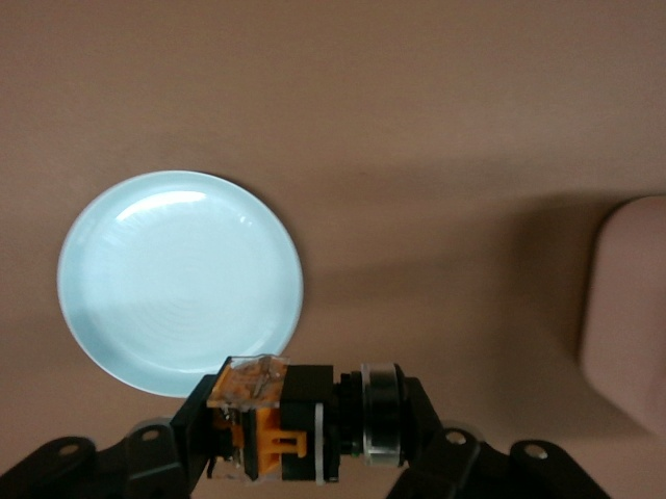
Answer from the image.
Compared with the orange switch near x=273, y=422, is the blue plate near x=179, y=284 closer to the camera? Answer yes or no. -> no
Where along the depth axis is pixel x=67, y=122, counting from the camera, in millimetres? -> 302 millimetres or so.
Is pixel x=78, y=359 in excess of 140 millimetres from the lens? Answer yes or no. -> yes
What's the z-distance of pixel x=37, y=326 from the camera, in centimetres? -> The camera is 32.5 centimetres from pixel x=37, y=326.
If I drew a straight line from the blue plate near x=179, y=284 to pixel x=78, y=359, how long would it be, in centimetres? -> Estimated: 10.8 centimetres.
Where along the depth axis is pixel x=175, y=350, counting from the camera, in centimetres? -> Its depth is about 34.0 centimetres.
